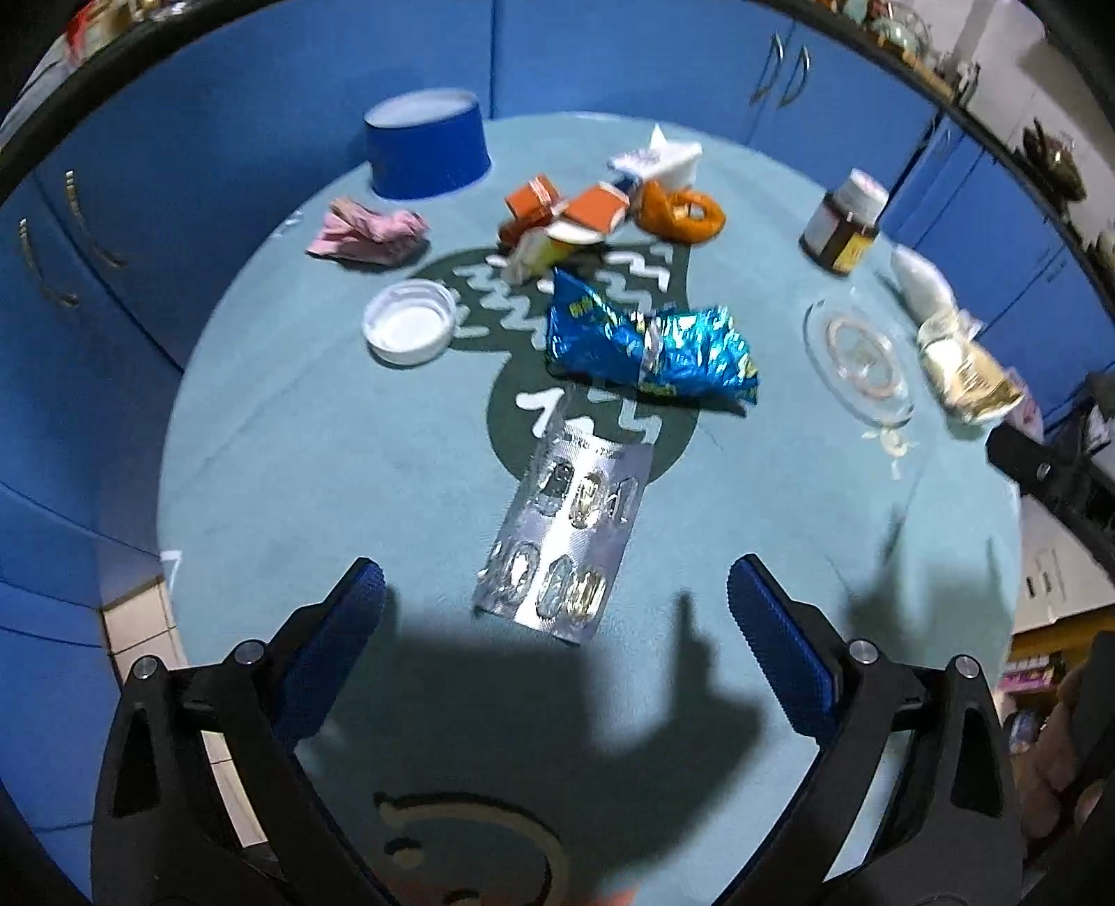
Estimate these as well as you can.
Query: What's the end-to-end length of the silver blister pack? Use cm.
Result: 7.3
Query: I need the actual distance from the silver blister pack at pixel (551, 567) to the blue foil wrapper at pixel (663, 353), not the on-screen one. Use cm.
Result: 8.7
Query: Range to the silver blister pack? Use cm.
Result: 14.1
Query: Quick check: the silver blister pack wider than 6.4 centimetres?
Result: no
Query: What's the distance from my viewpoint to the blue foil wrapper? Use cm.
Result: 15.4
